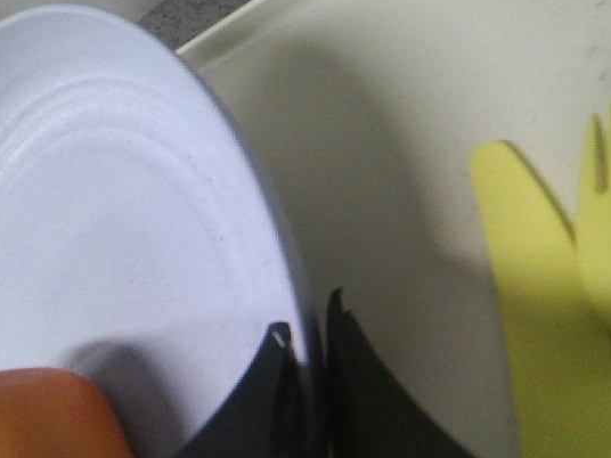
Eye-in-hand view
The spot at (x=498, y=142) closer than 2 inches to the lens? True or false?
false

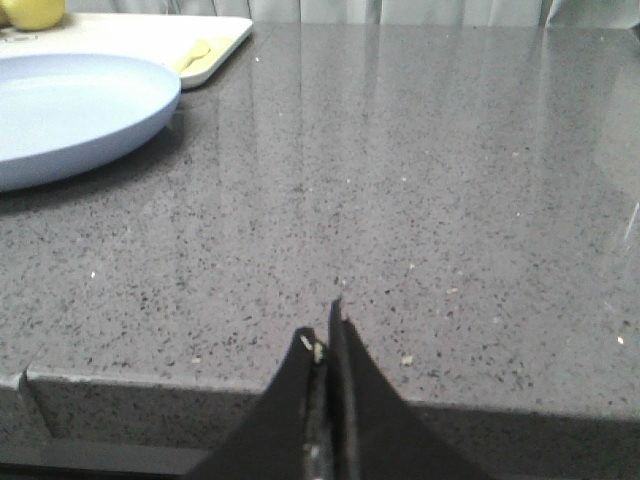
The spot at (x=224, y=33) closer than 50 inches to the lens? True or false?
true

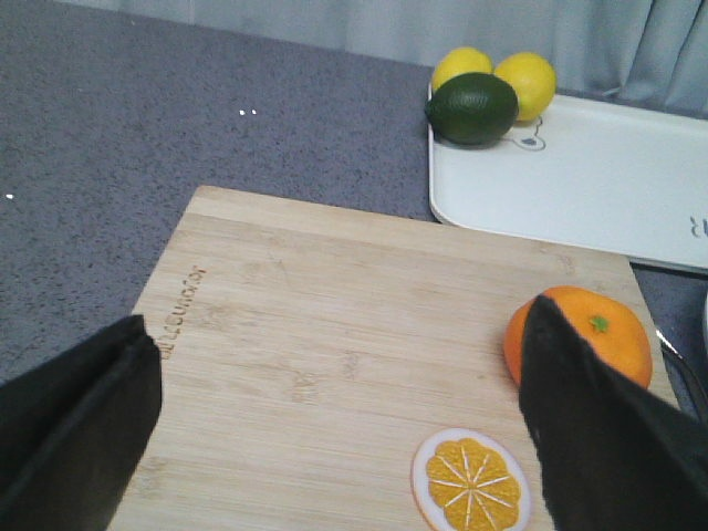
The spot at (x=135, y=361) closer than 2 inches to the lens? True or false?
false

